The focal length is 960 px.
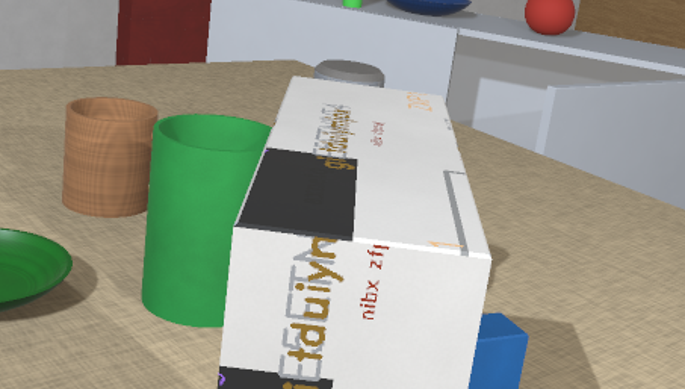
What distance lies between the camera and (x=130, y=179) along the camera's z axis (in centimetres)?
72.6

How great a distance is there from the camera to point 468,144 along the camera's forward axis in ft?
3.47

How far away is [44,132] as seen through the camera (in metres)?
0.91

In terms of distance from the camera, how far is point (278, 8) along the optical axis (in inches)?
61.11

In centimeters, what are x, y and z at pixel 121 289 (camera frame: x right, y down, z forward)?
(-14.1, 6.1, 61.9)

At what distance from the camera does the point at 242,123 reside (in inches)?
24.31

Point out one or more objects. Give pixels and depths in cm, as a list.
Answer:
- mug [108,156]: 71.2 cm

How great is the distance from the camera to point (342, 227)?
21.7 centimetres

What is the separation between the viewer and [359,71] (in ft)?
2.29

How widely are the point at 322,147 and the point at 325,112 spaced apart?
4.0cm

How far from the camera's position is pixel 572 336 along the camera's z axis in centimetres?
63.4

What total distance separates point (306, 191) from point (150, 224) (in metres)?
0.36

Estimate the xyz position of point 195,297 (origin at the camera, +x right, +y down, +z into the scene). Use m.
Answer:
(-0.087, 0.061, 0.577)

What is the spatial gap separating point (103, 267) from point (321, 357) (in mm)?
453
